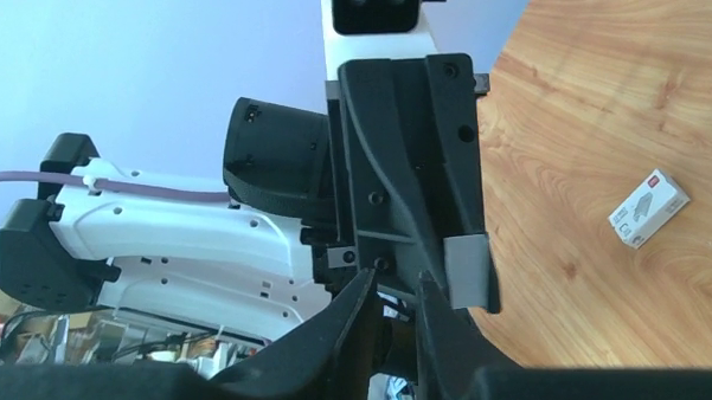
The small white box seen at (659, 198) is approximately 3.3 centimetres in width.
